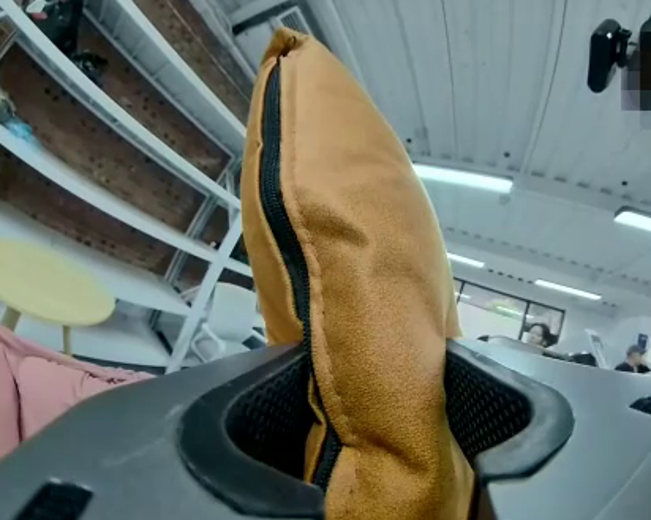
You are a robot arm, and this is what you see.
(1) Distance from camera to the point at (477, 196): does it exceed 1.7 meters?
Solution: Yes
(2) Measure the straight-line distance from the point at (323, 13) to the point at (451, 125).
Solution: They're about 1.51 meters apart.
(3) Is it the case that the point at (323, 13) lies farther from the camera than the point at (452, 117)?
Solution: No
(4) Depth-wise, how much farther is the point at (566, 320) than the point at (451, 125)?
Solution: The point at (566, 320) is farther by 2.22 meters.
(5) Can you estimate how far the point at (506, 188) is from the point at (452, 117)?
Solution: I get 0.83 meters.
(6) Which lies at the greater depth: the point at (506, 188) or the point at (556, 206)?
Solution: The more distant is the point at (556, 206).
